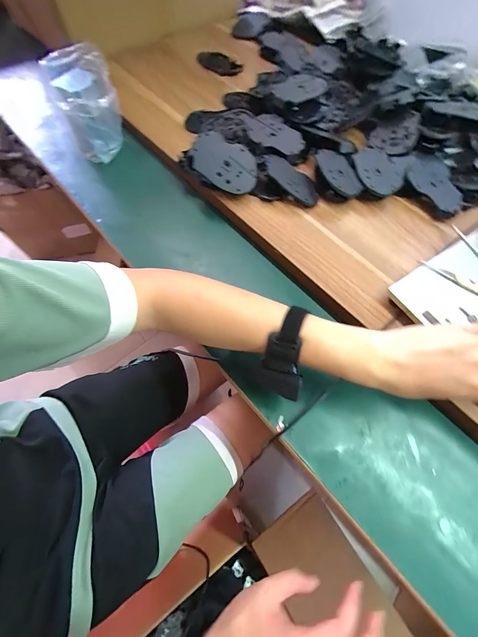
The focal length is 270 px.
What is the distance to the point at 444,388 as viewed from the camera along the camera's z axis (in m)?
0.255

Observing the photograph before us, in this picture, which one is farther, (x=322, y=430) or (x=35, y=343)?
(x=322, y=430)

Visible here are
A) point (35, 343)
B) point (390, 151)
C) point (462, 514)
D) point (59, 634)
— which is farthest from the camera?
point (390, 151)

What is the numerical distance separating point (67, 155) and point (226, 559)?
842 millimetres

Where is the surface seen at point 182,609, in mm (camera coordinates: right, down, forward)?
(-113, 585, 548)

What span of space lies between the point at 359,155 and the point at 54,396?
686 millimetres

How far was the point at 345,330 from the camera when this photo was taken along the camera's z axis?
0.929 feet

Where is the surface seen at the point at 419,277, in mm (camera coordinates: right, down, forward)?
(253, -58, 383)

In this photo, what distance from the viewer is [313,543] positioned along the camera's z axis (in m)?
0.582

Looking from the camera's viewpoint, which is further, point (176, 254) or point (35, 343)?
point (176, 254)

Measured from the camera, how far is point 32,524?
0.356 meters

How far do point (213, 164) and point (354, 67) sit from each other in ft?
1.828

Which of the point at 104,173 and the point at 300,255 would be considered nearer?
the point at 300,255

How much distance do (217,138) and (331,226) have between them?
227mm

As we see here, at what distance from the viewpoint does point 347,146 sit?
0.495 m

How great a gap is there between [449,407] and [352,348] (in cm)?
18.8

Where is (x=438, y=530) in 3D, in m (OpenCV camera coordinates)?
(0.224, 0.238, 0.306)

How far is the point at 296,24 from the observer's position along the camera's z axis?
703 mm

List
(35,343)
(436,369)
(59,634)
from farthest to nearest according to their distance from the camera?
(59,634) → (436,369) → (35,343)

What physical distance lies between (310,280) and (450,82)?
2.099ft

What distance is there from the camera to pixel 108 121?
0.462m

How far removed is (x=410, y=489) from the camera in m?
0.318

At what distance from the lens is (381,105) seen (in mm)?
531
